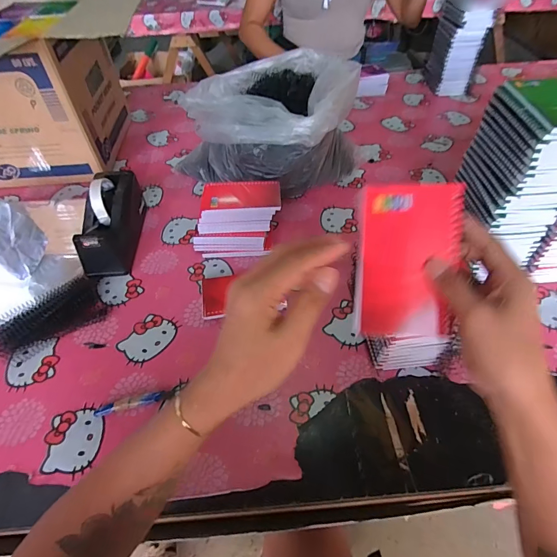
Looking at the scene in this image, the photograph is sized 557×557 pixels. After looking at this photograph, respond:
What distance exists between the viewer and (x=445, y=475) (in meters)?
0.432

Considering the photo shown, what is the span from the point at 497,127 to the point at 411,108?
0.675m

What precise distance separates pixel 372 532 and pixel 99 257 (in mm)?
1148

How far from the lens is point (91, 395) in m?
0.509

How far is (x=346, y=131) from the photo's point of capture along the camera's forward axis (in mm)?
991

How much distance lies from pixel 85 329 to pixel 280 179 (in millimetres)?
431

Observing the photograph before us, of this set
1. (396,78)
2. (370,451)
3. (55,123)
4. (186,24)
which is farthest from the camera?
(186,24)

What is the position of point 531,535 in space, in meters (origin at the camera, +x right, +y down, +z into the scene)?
(0.200, 0.203, 0.286)

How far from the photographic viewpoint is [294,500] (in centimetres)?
42.6

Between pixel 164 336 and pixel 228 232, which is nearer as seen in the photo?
pixel 164 336

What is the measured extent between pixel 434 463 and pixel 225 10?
2270 mm

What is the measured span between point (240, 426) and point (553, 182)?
0.510m

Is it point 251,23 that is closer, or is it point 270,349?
point 270,349

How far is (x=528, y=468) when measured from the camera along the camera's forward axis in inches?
10.74

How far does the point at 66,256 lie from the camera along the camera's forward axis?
2.465 feet

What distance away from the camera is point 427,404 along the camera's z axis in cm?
48.9

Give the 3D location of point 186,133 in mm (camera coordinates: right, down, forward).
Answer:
(-257, -403, 1011)

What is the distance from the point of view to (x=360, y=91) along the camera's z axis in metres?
1.127

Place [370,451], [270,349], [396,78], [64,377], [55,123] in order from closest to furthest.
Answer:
[270,349] → [370,451] → [64,377] → [55,123] → [396,78]

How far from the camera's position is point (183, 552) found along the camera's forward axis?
110.4 cm

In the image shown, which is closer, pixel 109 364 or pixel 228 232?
pixel 109 364

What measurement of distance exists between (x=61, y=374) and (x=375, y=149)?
82.4cm

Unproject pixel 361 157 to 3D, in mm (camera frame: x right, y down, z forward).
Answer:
(198, -290, 864)
